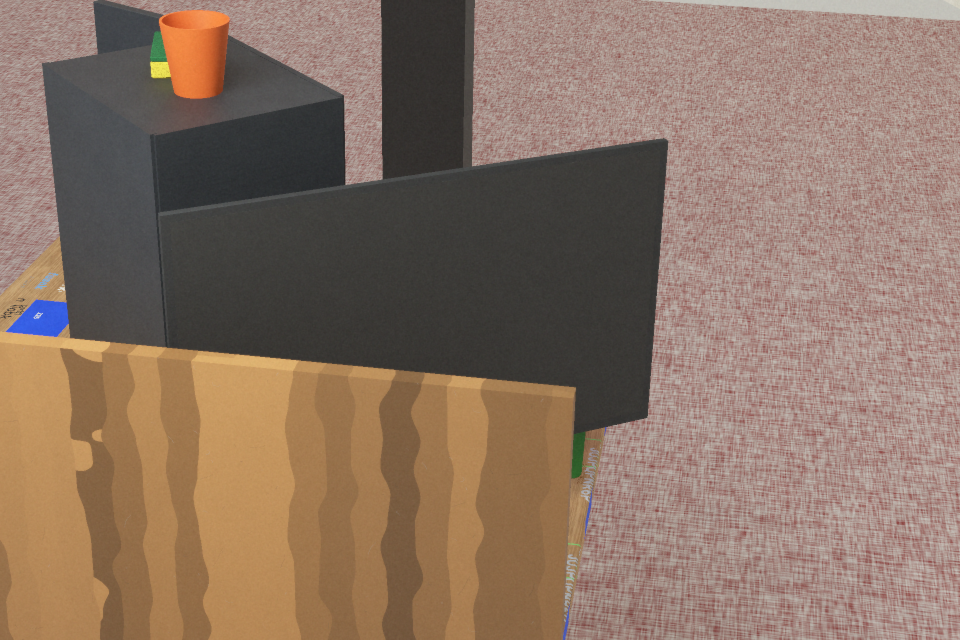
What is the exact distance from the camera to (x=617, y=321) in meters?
1.83

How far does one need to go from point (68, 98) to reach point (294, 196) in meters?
0.38

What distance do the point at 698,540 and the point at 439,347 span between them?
1.46 metres

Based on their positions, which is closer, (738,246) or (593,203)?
(593,203)

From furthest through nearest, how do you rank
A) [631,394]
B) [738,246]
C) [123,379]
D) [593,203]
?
[738,246] → [631,394] → [593,203] → [123,379]

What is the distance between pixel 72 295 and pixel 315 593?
2.005 feet

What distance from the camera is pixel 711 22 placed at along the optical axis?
243.18 inches

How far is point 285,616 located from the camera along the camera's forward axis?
1.58 m

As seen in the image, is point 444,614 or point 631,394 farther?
point 631,394

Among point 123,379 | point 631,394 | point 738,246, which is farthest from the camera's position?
point 738,246

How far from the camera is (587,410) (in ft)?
6.13

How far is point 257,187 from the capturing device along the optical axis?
176.6 cm

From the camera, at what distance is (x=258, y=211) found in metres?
1.59

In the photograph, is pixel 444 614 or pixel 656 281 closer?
pixel 444 614

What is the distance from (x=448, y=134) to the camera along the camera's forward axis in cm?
403.7

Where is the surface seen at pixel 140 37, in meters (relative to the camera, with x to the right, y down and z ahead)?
(-0.430, -0.358, 2.078)

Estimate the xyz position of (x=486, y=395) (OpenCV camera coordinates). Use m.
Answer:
(0.006, 0.066, 1.436)

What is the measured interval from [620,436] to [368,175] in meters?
1.57

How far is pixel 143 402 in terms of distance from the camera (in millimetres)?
1499

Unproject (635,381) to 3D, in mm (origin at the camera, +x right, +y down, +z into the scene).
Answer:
(178, 70, 1881)

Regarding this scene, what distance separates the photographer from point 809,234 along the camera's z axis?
4388 millimetres

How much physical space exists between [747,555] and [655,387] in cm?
64.9

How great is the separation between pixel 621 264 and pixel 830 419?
71.53 inches
